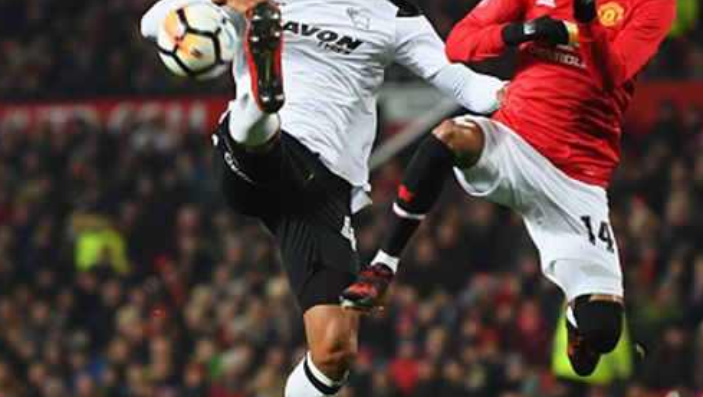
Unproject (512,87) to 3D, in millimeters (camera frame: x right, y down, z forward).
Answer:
(678, -469, 15827)

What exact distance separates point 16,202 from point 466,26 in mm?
21072

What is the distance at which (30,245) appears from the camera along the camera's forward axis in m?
35.2

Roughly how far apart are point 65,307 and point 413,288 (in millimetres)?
4518

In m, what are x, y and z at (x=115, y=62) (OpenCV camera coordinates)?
(-2.32, -1.34, 37.01)

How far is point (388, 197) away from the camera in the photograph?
1243 inches

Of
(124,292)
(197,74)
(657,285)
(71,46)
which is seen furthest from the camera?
(71,46)

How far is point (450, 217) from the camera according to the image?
98.4 feet

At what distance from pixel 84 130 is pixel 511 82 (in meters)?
20.6

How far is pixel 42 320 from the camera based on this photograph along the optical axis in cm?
3288

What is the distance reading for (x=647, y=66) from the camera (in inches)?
1227

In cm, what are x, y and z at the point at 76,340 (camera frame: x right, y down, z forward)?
(-232, 120, 3186)

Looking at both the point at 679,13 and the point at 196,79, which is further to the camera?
the point at 679,13

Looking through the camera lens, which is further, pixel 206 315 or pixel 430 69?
pixel 206 315

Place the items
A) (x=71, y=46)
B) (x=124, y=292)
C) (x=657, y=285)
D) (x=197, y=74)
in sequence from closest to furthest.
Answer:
(x=197, y=74) → (x=657, y=285) → (x=124, y=292) → (x=71, y=46)

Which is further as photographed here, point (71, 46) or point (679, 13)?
point (71, 46)

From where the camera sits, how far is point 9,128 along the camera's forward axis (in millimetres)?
37774

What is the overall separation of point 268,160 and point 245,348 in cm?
1509

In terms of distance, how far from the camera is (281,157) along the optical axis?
14986 mm

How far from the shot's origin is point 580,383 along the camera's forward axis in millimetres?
26408

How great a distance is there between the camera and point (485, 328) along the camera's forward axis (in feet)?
91.7

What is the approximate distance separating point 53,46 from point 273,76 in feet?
81.9

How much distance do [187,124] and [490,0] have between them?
67.0ft
